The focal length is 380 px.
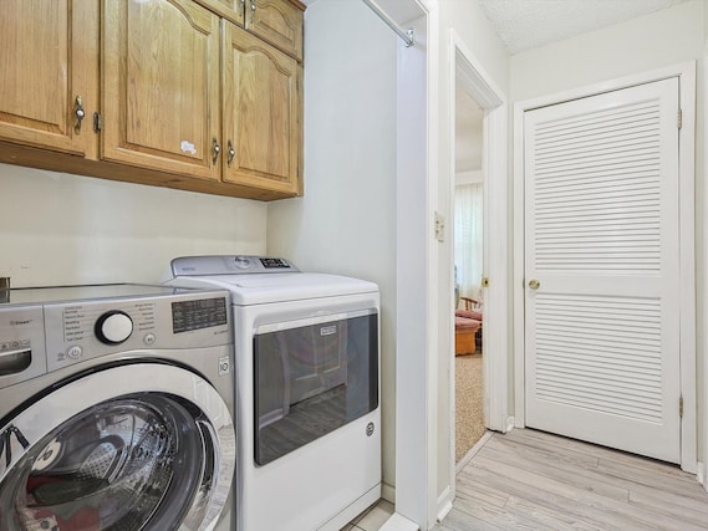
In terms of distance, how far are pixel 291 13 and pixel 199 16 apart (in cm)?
57

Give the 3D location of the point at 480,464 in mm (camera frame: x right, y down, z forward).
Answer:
(664, 1042, 1973)

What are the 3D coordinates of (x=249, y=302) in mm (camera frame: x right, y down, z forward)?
(-322, 115, 1170)

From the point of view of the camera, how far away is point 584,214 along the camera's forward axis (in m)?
2.18

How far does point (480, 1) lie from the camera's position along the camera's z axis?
77.2 inches

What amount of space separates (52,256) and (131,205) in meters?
0.35

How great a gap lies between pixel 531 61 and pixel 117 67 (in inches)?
89.6

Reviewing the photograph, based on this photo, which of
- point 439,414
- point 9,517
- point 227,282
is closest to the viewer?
point 9,517

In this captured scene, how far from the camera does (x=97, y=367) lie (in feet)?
2.87

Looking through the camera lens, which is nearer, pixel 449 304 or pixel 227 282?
pixel 227 282

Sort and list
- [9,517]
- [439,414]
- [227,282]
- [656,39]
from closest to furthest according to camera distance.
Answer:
[9,517] < [227,282] < [439,414] < [656,39]

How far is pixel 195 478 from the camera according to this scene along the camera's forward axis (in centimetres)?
111

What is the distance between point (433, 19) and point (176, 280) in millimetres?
1448

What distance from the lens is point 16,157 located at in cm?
125

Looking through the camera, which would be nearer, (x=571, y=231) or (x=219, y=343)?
(x=219, y=343)

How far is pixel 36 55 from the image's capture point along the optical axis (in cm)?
112

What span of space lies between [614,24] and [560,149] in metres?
0.70

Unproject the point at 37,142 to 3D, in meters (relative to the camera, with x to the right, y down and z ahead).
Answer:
(-0.94, -0.36, 1.13)

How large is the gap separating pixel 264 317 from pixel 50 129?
0.86 metres

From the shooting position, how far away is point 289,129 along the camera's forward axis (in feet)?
6.24

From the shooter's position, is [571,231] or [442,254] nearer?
[442,254]

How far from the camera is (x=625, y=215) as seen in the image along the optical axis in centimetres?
207

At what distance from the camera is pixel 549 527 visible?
1498 millimetres
